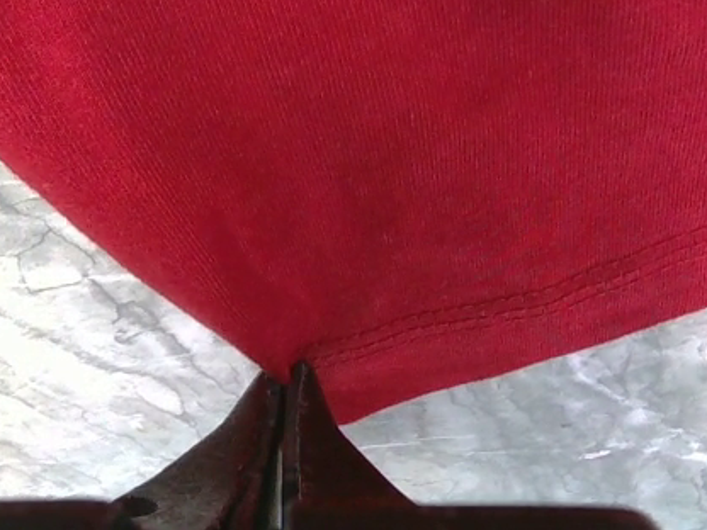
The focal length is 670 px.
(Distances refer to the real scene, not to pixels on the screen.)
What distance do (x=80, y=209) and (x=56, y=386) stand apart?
5.5 cm

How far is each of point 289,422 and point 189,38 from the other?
60mm

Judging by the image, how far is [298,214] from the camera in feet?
0.39

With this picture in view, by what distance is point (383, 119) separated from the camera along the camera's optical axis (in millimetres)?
108

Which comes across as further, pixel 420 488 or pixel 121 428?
pixel 420 488

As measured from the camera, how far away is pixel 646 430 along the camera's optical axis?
183mm

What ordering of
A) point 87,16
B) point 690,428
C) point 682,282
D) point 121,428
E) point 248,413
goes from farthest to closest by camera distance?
point 690,428
point 121,428
point 682,282
point 248,413
point 87,16

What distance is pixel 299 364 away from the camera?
0.465 ft

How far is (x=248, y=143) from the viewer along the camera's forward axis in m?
0.11

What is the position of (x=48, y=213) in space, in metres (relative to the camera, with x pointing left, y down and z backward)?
(0.053, -0.009, -0.113)

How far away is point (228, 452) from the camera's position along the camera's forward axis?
0.302ft

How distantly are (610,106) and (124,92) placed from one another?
0.250ft

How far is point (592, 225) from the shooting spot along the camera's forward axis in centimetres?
12.9

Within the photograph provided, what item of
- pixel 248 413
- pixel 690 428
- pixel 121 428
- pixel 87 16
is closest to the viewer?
pixel 87 16

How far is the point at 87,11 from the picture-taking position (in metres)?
0.09

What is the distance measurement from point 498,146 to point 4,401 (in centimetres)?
12.3

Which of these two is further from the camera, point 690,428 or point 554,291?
point 690,428

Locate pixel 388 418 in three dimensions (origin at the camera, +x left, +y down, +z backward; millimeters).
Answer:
(-9, 39, -168)

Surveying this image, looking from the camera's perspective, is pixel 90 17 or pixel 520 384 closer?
pixel 90 17

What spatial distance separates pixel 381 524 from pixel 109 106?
8.5 centimetres

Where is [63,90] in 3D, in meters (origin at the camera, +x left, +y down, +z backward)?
(0.043, -0.026, -0.097)

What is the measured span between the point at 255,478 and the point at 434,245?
2.40 inches

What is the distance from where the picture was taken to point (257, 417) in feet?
0.35
